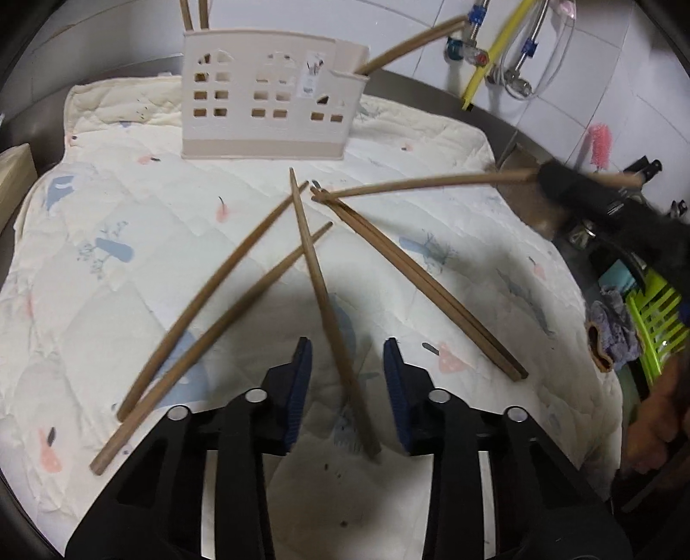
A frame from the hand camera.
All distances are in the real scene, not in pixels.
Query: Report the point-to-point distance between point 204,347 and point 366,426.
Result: Somewhere around 3.7 in.
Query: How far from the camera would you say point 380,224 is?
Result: It's about 9.1 in away.
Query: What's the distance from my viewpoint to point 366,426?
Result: That's 4.8 in.
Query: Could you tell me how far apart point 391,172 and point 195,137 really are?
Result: Approximately 9.2 in.
